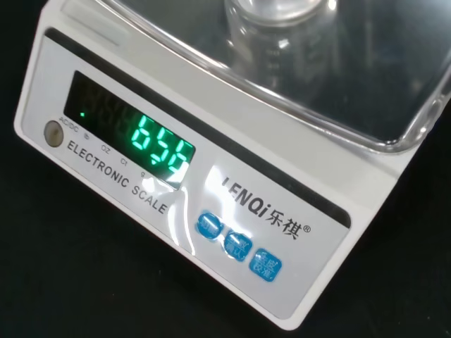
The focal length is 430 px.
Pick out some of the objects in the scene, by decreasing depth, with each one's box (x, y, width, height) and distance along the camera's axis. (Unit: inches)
1. white electronic scale: [15, 0, 436, 330]; 7.5 in
2. clear glass container: [97, 0, 354, 153]; 6.7 in

